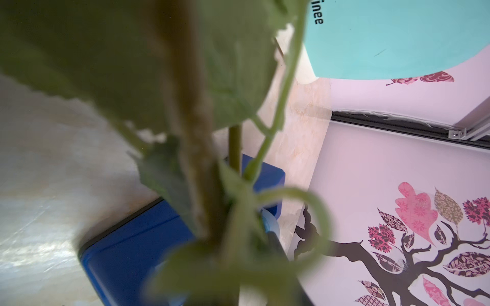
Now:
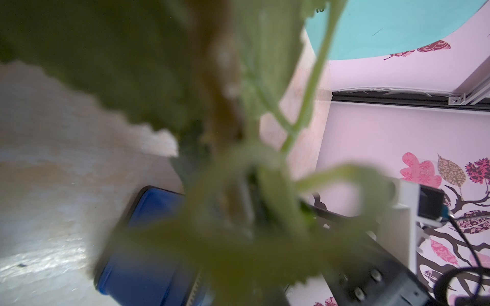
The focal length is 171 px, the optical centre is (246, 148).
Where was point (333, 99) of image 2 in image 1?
[332, 118]
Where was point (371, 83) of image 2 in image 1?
[372, 107]
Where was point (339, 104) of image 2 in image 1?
[338, 124]
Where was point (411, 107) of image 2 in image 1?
[410, 136]
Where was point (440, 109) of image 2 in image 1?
[440, 141]
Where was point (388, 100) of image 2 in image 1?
[388, 126]
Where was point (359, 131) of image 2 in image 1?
[356, 154]
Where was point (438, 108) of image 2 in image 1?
[438, 140]
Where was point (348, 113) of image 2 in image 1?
[347, 134]
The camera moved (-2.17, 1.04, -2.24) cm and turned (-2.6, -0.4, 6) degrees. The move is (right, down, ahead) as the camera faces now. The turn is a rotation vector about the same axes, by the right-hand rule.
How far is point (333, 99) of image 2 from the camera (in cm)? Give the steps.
Same point in image 1: (332, 118)
Lens distortion: small
Without the rotation = (332, 118) rotated by (2.6, 0.4, -6) degrees = (330, 101)
Shift in x = 330 - 333 = -3 px, too small to triangulate
Depth by eye: about 81.5 cm
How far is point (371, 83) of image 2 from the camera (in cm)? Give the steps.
Same point in image 1: (372, 107)
Lens distortion: small
Without the rotation = (372, 107) rotated by (2.6, 0.4, -6) degrees = (370, 85)
Shift in y = 85 - 83 = 2 px, too small to triangulate
Depth by eye: about 69.2 cm
